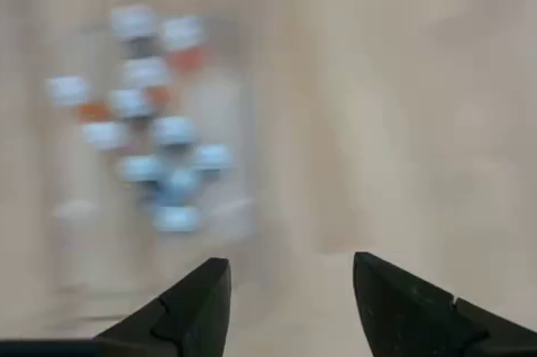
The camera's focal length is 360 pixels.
As viewed by the camera, the gripper fingers sit, relative to the tiny whitish food coloring bottle at column 135, row 23, on the right.
The translation of the tiny whitish food coloring bottle at column 135, row 23 that puts it where the small bottle at column 182, row 31 is, in camera coordinates, is 3.9 cm right, 0.7 cm down and 0.3 cm forward.
